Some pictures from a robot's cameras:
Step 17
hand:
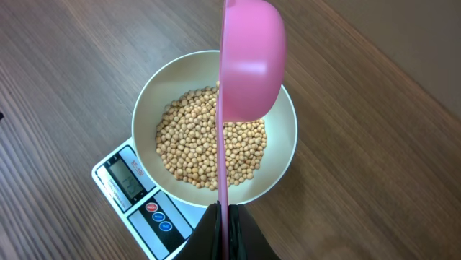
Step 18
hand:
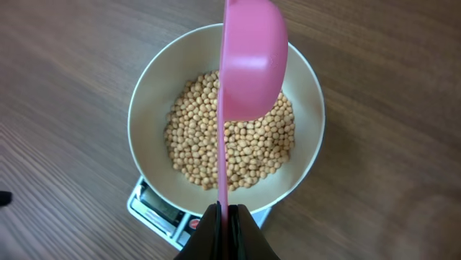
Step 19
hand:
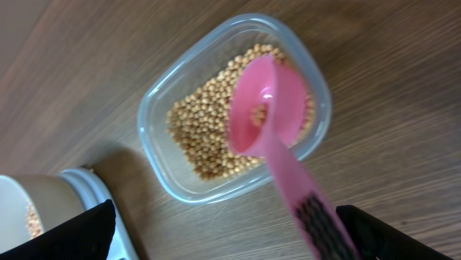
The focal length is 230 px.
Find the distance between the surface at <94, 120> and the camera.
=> ~0.358 meters.
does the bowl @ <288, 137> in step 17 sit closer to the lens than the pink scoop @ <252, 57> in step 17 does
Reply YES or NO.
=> NO.
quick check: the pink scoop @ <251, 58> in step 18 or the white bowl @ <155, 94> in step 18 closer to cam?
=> The pink scoop.
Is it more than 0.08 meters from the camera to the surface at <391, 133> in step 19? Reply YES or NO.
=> YES.
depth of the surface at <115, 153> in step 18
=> ~0.319 meters.
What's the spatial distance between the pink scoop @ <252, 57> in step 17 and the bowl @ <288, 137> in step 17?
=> ~0.153 meters.
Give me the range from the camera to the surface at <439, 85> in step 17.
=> ~0.392 meters.
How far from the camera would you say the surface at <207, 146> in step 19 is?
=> ~0.239 meters.
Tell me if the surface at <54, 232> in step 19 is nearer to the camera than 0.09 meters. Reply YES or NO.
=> YES.
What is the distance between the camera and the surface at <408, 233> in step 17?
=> ~0.318 meters.
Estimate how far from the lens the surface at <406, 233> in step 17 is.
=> ~0.317 meters.
